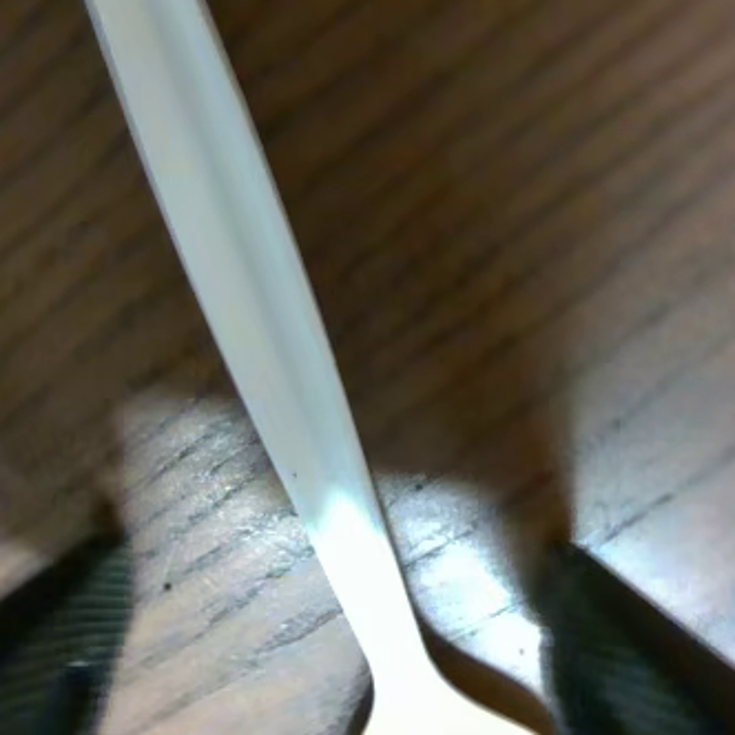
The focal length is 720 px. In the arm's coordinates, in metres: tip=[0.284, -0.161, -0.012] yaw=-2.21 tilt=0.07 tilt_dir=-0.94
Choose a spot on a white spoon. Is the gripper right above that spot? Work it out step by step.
White spoon: at (191, 127)
Going straight down, the gripper lands at: (328, 597)
Offset right in the picture: about -0.015 m
Offset up in the picture: about 0.060 m
Picture right, in the arm's axes = (cos(yaw), sin(yaw)) = (cos(-2.21), sin(-2.21)) = (-0.597, -0.803)
Picture up, in the arm's axes = (-sin(yaw), cos(yaw)) = (0.803, -0.597)
Move = offset right * picture right + offset up * picture up = -0.015 * (-0.597, -0.803) + 0.060 * (0.803, -0.597) = (0.057, -0.024) m
Target = tip + move = (0.284, -0.161) + (0.057, -0.024) = (0.341, -0.185) m
Length of the move = sqrt(0.057^2 + (-0.024)^2) = 0.062 m
Lined up (within 0.02 m)? 0.062 >= 0.02, so no
